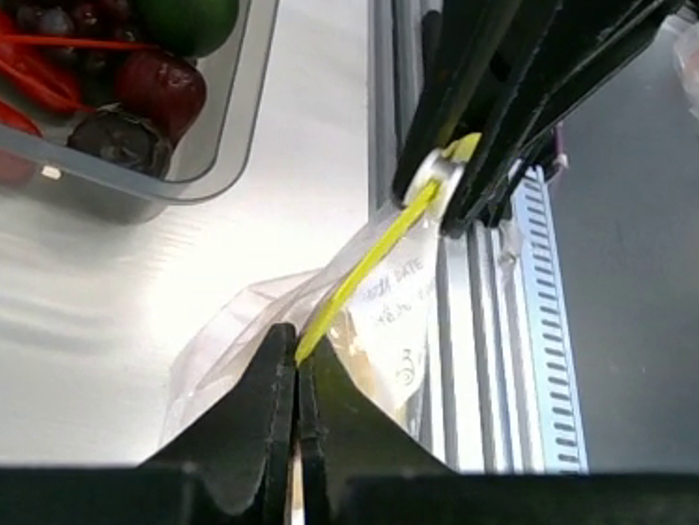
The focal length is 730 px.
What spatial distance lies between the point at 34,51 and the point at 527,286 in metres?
0.37

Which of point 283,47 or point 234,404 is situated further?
point 283,47

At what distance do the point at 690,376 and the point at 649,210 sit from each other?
15.9cm

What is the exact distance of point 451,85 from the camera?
0.515 feet

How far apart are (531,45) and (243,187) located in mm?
332

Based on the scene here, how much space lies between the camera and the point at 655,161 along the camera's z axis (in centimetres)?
72.2

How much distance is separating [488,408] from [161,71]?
0.29 metres

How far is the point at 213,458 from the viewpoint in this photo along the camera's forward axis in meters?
0.08

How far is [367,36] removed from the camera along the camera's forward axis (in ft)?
1.93

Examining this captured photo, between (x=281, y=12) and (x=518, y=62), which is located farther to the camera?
(x=281, y=12)

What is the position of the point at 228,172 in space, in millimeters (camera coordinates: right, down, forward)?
(-59, -44, 355)

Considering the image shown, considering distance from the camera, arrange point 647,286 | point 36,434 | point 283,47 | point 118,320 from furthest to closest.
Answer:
point 647,286 > point 283,47 > point 118,320 > point 36,434

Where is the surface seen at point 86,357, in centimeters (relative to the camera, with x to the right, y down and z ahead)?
(-13.5, 4.9, 36.8)

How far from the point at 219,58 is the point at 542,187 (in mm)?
308

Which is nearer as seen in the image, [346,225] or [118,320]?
[118,320]

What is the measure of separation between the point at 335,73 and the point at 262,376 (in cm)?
46.7

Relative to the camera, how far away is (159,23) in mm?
400

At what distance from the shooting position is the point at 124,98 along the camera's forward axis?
15.41 inches

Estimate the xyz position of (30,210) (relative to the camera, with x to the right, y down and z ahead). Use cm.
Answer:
(-17.3, -2.8, 38.5)

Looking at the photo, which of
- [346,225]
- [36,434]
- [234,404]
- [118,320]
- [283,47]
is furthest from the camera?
[283,47]

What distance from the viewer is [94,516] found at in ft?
0.10

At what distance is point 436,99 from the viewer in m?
0.16

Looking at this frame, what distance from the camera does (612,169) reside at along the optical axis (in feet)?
2.23
